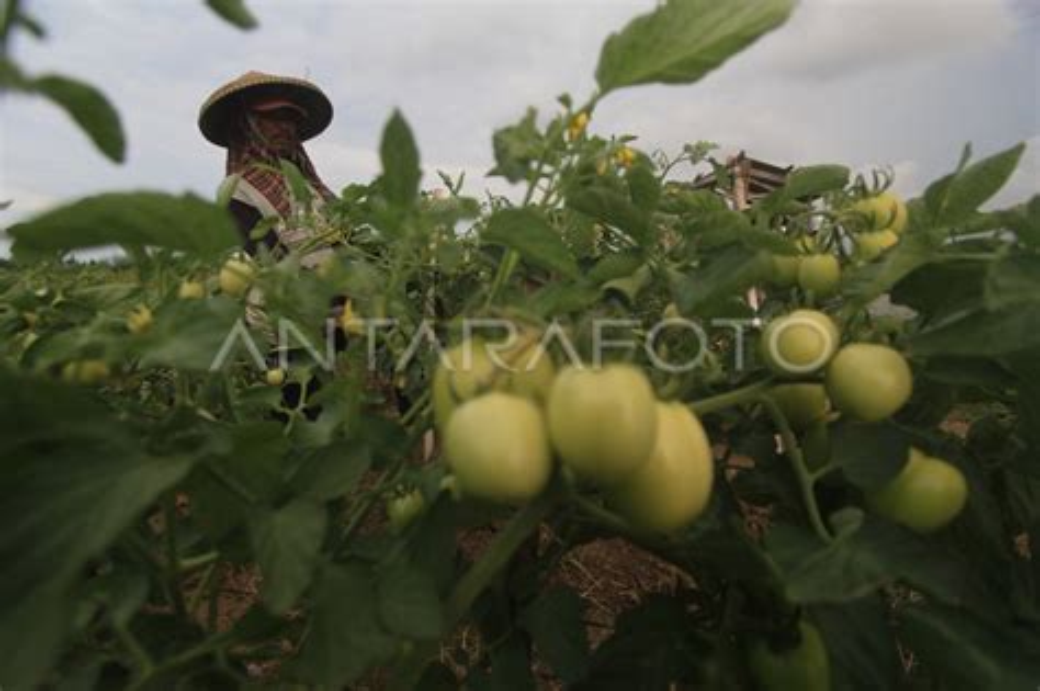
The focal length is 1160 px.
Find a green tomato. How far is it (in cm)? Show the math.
Location: (668, 477)
Edges: (646, 529), (694, 415)
Apparent span = √((694 − 646)² + (529 − 415)²) = 124 px
True span ≈ 6.1 cm
Distance = focal length × true span / apparent span = 1160 × 6.1 / 124 = 57.1 cm
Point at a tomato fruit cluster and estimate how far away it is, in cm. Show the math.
Location: (571, 433)
Edges: (433, 395), (711, 474)
Apparent span = √((711 − 433)² + (474 − 395)²) = 289 px
True span ≈ 13.6 cm
Distance = focal length × true span / apparent span = 1160 × 13.6 / 289 = 54.6 cm
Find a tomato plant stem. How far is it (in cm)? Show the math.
Location: (797, 466)
Edges: (769, 395), (828, 540)
Apparent span = √((828 − 769)² + (540 − 395)²) = 157 px
True span ≈ 9.5 cm
Distance = focal length × true span / apparent span = 1160 × 9.5 / 157 = 70.2 cm
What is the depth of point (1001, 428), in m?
0.791
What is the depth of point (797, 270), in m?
0.777
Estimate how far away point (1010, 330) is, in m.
0.631
